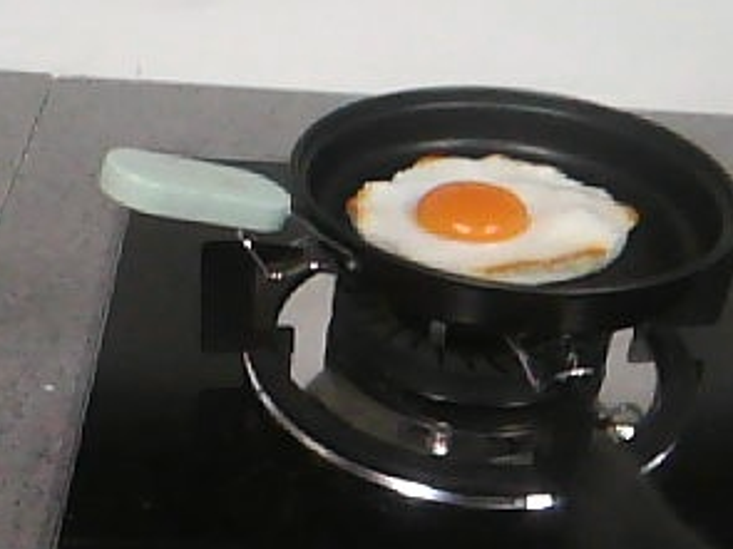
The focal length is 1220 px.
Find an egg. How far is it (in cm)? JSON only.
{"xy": [500, 217], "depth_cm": 44.3}
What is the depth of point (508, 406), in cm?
43.7
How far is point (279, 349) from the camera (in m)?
0.472
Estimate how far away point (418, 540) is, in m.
0.411
